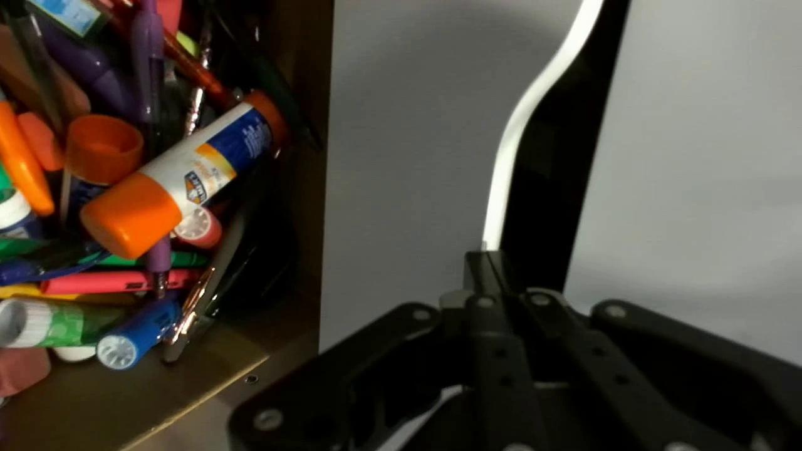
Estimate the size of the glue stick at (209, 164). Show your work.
True size: about 9.9 cm
Endpoints: (97, 240), (281, 116)
Size in the image = sqrt((281 - 97)^2 + (240 - 116)^2) = 222 px
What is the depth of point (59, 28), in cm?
18.4
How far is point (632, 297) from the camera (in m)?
0.177
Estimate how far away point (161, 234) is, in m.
0.192
